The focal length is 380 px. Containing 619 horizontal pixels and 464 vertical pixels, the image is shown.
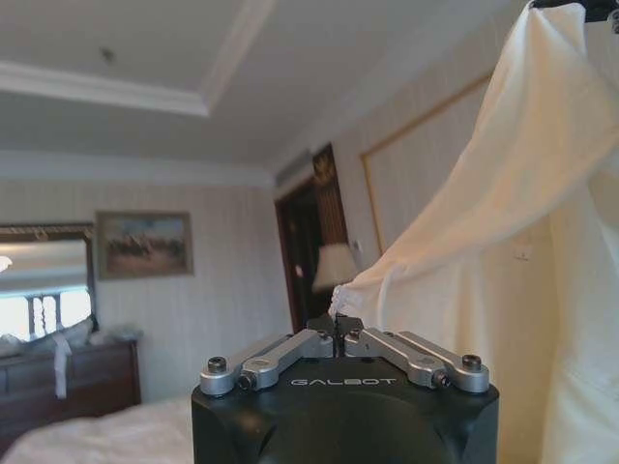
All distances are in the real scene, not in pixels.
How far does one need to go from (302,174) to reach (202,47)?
5.187 ft

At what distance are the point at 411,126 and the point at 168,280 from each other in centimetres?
249.7

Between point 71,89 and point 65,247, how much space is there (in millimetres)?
1309

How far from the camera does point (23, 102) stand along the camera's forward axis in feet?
8.17

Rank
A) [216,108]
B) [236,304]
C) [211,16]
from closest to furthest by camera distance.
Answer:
[211,16]
[216,108]
[236,304]

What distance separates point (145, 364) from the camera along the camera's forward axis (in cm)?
324.9

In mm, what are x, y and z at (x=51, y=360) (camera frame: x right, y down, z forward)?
(-1749, 831, 2540)

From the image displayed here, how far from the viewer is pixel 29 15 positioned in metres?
2.00

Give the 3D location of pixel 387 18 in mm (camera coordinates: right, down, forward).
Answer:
(459, -1321, 2293)

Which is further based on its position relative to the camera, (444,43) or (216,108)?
(216,108)

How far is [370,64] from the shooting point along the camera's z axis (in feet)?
8.96

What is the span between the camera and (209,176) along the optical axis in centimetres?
396.4

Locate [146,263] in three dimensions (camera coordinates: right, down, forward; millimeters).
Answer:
(-1501, 243, 3454)

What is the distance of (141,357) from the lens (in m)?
3.25

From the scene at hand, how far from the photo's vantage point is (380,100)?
2797 mm

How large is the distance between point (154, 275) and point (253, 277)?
0.98 m

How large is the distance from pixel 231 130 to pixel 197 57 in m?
0.85

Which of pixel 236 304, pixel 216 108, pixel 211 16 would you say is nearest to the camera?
pixel 211 16

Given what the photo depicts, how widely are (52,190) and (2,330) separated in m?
1.16

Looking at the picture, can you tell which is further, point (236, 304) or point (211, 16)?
point (236, 304)

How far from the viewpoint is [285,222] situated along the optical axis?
418.6 cm

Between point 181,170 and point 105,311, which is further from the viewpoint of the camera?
point 181,170

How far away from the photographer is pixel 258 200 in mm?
4210
